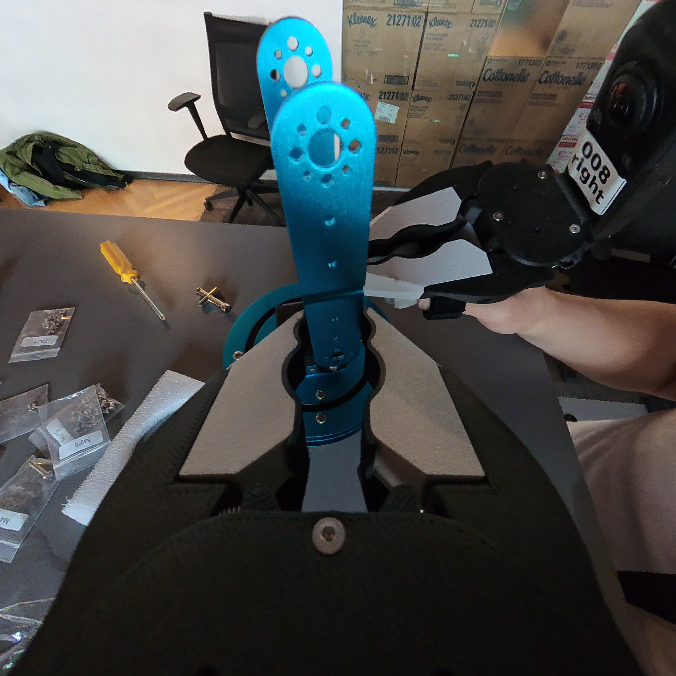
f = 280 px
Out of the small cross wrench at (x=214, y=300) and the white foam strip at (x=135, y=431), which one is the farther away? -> the small cross wrench
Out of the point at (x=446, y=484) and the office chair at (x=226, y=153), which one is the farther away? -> the office chair at (x=226, y=153)
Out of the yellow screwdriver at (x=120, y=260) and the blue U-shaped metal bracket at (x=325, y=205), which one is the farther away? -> the yellow screwdriver
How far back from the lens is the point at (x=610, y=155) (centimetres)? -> 13.3 cm
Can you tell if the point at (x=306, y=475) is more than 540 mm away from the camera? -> no
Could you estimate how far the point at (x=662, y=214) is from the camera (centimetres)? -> 117.5 cm
